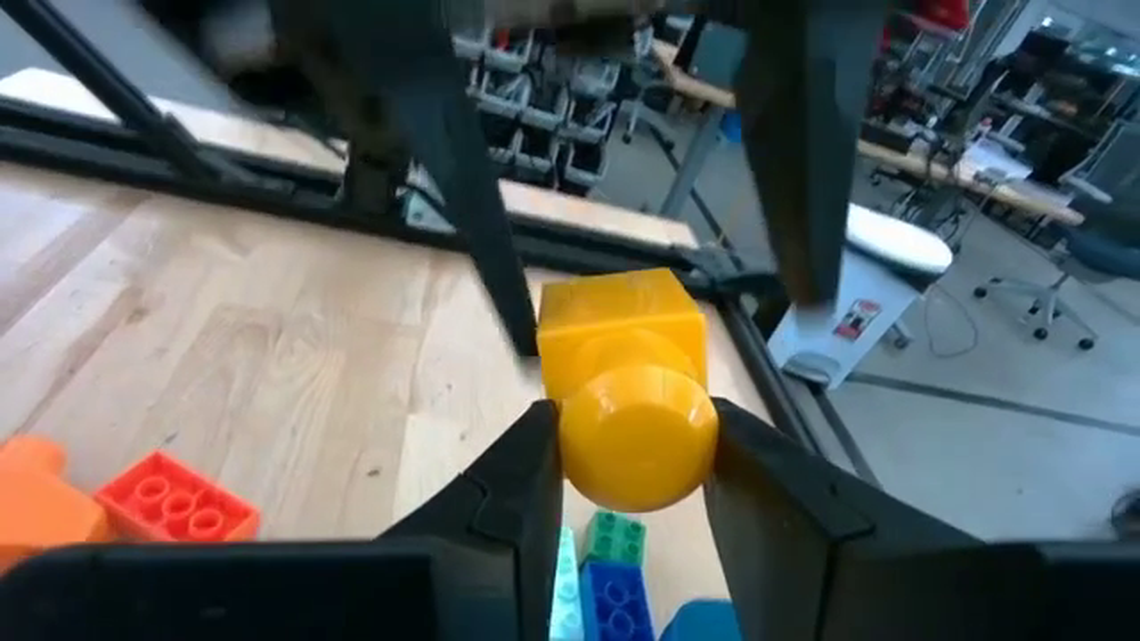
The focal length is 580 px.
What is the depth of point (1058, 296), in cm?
367.8
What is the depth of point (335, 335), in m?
0.42
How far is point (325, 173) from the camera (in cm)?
54.9
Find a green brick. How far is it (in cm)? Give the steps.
Position in the image: (615, 533)
Opposite edges: (587, 535), (643, 541)
Apparent size = sqrt((643 - 587)^2 + (541 - 535)^2) = 56 px
True size: about 3.4 cm
Depth = focal length * true size / apparent size = 580 * 3.4 / 56 = 35.2 cm
